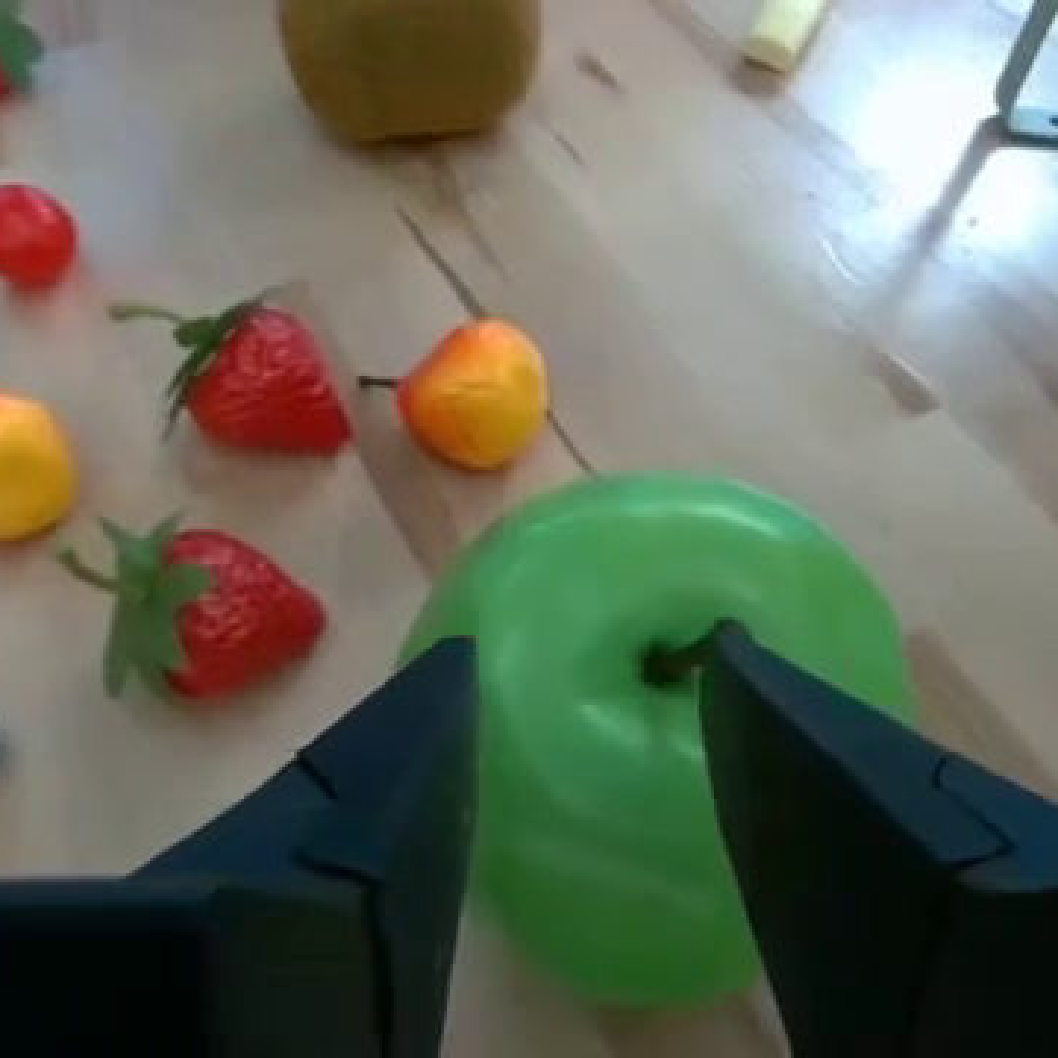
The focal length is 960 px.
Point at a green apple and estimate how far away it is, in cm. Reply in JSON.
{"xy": [645, 739], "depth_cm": 11.8}
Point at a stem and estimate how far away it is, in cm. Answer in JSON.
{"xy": [680, 662], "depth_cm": 12.2}
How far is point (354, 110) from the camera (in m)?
0.259
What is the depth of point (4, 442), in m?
0.188
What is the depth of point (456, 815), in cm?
8.7
